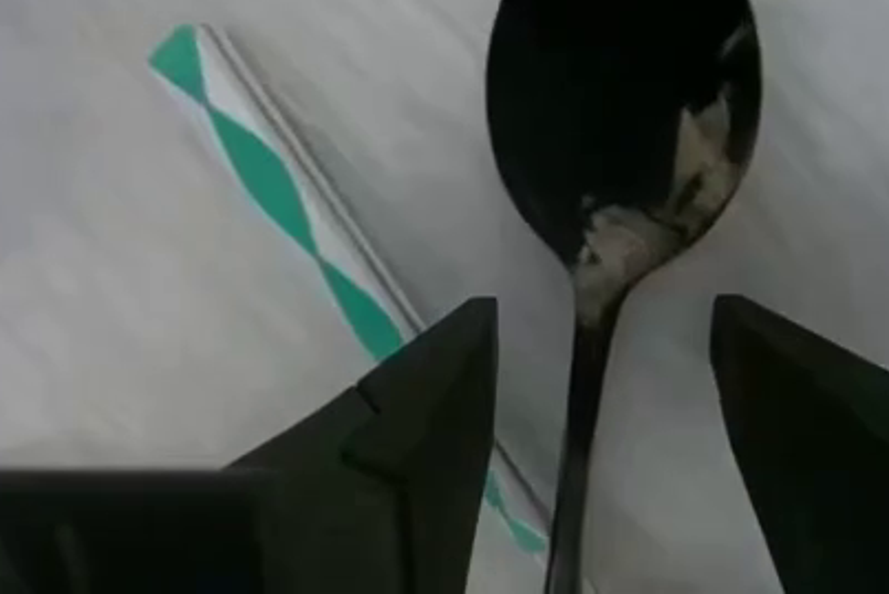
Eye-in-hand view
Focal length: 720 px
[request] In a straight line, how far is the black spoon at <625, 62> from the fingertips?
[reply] about 1.5 in
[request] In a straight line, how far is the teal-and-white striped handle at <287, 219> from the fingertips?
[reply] about 2.2 in
